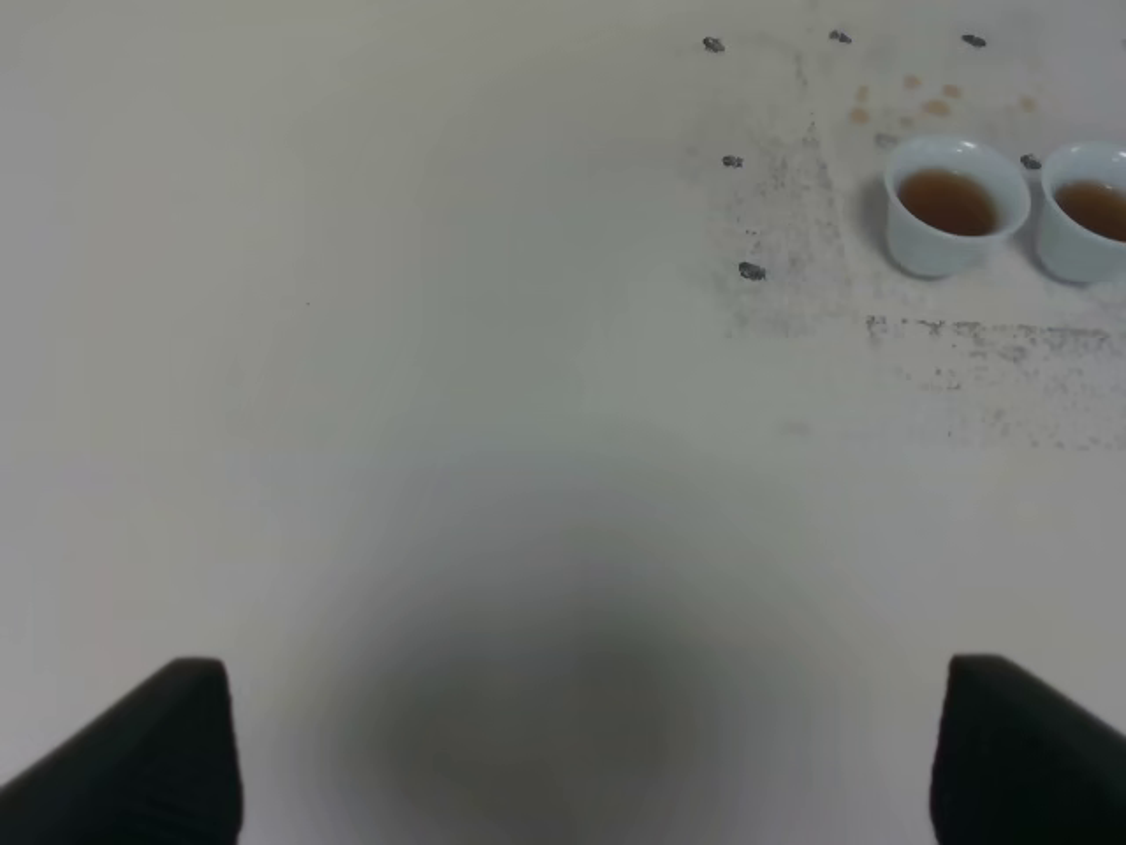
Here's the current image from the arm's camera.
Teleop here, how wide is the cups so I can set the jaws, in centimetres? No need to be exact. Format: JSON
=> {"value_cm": 6}
